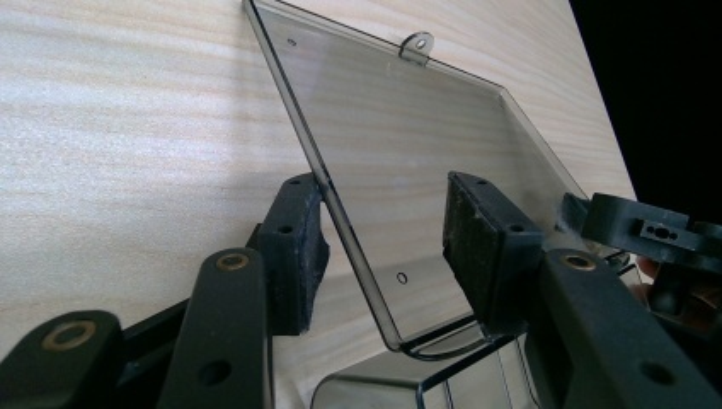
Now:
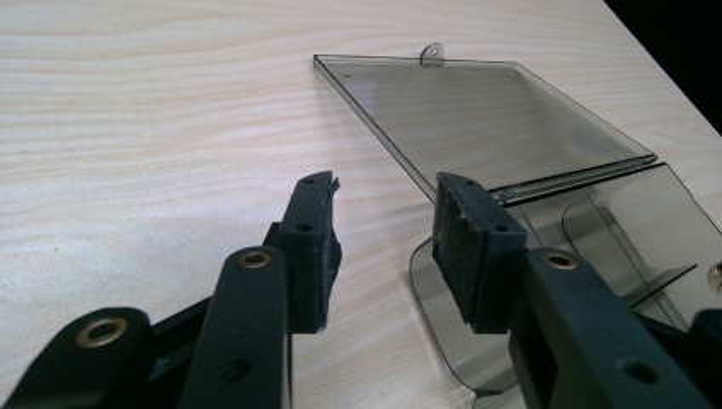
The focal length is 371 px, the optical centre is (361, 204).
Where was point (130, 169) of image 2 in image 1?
out of view
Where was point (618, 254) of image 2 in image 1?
hidden
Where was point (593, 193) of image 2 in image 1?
hidden
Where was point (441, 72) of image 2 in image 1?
[421, 74]
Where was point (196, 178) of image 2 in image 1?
out of view
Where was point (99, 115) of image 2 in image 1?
out of view
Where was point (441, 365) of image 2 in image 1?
out of view
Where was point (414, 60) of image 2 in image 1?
[393, 46]
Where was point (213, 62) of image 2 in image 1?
out of view
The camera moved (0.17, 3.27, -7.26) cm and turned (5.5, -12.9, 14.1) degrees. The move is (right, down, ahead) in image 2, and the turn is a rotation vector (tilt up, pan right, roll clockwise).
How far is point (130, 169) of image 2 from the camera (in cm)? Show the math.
In image 1: out of view, so can't triangulate
Estimated depth ≈ 14.4 cm
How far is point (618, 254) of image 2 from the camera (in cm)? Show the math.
In image 1: hidden, so can't triangulate
Estimated depth ≈ 23.8 cm
